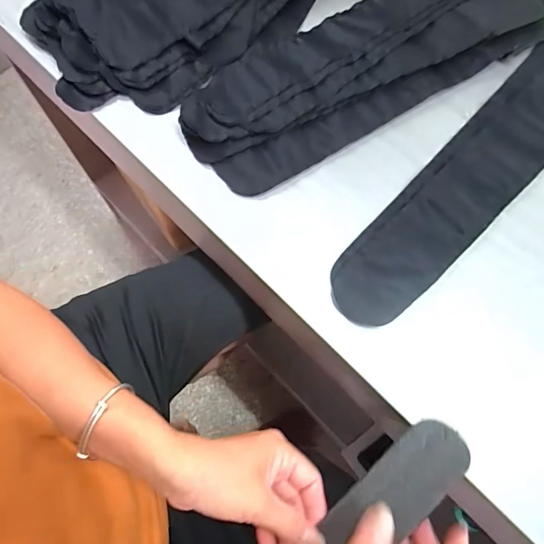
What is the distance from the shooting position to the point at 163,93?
466mm

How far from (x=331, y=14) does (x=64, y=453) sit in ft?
1.78

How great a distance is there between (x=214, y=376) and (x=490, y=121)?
853 millimetres

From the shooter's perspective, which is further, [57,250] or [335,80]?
[57,250]

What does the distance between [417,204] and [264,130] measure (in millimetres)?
171

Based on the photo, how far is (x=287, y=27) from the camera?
50.0 cm

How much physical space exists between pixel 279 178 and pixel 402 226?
13.1cm

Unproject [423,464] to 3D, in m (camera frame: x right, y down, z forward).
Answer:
(0.105, 0.136, 0.316)

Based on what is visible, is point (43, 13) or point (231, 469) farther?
point (43, 13)

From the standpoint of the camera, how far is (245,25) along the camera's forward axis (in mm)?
478

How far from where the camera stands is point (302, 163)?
450mm

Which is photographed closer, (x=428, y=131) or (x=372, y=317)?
(x=372, y=317)

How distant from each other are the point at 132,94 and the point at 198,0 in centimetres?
12.7

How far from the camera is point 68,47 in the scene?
18.18 inches

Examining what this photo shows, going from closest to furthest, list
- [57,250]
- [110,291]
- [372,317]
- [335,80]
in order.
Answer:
[372,317], [335,80], [110,291], [57,250]

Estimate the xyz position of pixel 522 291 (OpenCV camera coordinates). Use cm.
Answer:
(22.9, 1.8, 42.0)

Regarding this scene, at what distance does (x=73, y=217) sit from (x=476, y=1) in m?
1.06

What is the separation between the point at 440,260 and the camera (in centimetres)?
41.9

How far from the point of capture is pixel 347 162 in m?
0.46

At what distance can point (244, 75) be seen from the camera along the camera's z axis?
46.3cm

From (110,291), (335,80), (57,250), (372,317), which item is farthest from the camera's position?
(57,250)

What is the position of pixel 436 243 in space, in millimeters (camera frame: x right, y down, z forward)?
(154, -28, 424)

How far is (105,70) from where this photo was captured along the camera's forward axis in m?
0.46
